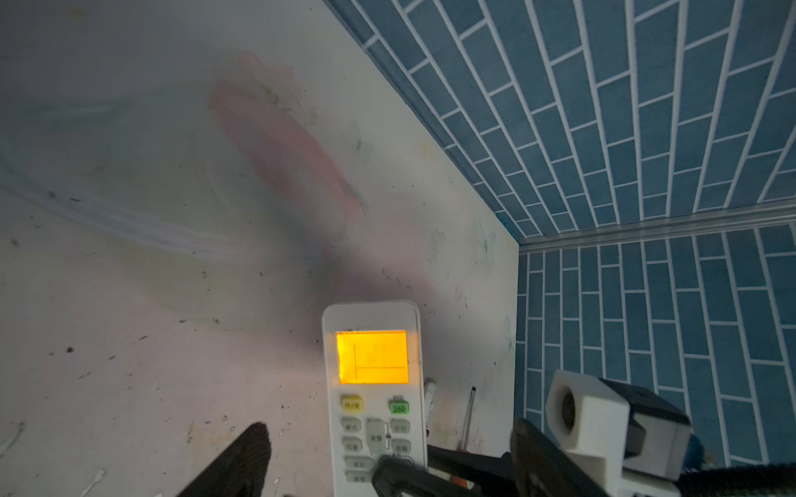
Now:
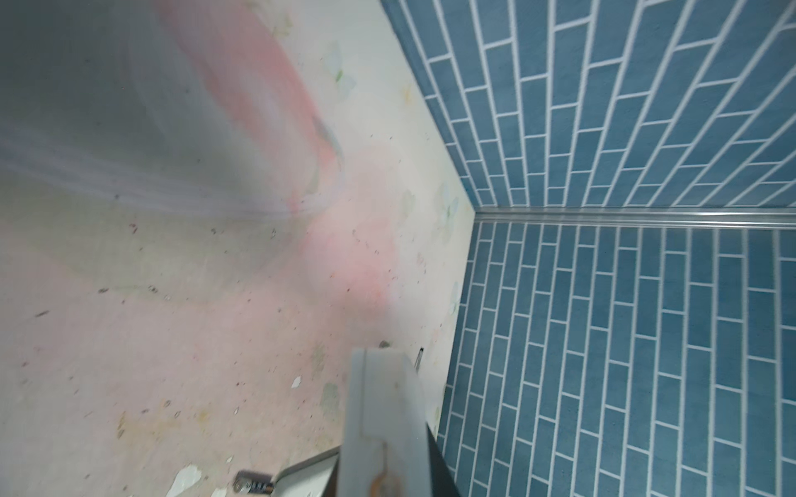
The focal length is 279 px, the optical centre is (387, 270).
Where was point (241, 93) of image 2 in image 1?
[280, 170]
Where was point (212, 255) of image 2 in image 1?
[260, 294]
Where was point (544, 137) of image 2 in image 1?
[572, 158]
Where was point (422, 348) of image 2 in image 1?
[474, 387]
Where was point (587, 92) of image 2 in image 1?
[604, 108]
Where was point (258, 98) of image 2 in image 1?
[293, 172]
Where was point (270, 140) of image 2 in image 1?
[304, 201]
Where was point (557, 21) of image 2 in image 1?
[551, 57]
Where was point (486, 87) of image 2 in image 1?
[500, 127]
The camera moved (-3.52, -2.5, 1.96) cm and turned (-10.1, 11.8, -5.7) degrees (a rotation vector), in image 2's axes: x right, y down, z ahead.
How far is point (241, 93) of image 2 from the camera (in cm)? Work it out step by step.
Same point in image 1: (280, 170)
Lens distortion: small, but non-square pixels can throw off triangulation
Estimated depth ≈ 19.9 cm
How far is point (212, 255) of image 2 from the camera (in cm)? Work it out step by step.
Same point in image 1: (260, 294)
Lens distortion: small
With the camera's turn undone = (260, 294) rotated by (10.1, -11.8, 5.7) degrees = (182, 227)
Parallax in x = 182 − 212 = -30 px
Pixels from centre = 182 − 387 = -205 px
Depth = (focal length × move right − pixels from centre × move ahead) ÷ parallax = (279 × (-3.52) − (-205) × 1.96) ÷ (-30) = (-982.08 − (-401.8)) ÷ (-30) = -580.28 ÷ (-30) = 19.3 cm
